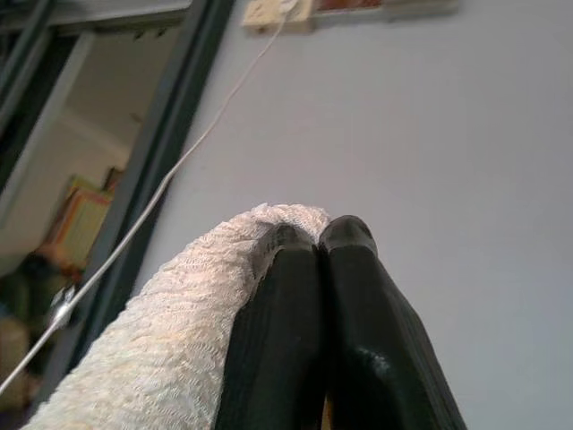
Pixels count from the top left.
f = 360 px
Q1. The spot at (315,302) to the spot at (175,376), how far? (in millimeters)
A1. 30 mm

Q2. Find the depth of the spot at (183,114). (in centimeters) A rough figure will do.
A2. 87 cm

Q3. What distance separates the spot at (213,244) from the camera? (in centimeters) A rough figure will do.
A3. 10 cm

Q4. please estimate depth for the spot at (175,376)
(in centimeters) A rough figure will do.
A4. 7 cm

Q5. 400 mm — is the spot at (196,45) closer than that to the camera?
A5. no

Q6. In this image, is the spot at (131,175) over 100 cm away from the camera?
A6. no

